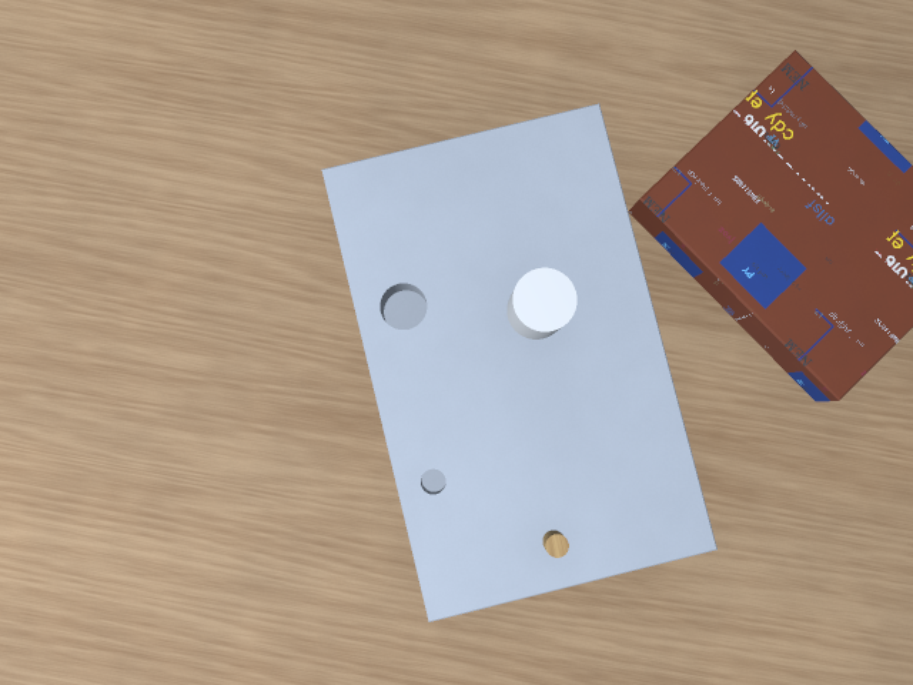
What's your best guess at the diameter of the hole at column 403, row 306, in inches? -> 0.7
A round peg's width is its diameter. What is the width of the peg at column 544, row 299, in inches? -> 0.9
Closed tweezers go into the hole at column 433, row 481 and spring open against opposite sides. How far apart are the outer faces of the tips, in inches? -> 0.4
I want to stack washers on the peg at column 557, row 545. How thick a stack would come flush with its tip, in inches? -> 0.4
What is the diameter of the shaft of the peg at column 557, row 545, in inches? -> 0.3
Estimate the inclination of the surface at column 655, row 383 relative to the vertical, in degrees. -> 90
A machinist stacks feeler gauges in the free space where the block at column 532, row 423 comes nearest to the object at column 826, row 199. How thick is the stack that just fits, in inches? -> 0.3
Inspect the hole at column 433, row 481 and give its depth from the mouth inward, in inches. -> 0.5
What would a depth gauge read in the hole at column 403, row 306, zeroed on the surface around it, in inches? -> 0.8
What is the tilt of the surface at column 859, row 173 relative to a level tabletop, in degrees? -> 0
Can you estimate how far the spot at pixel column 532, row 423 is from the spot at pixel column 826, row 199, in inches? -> 5.7
